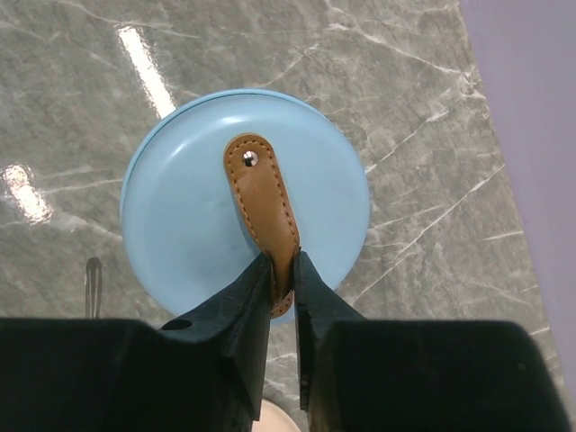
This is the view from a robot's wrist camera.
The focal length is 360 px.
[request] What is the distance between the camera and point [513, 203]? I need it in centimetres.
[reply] About 43.8 cm.
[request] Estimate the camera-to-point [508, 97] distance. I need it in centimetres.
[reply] About 38.8 cm.
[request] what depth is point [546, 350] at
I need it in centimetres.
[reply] About 48.5 cm.
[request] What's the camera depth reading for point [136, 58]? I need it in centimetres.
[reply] About 28.7 cm.
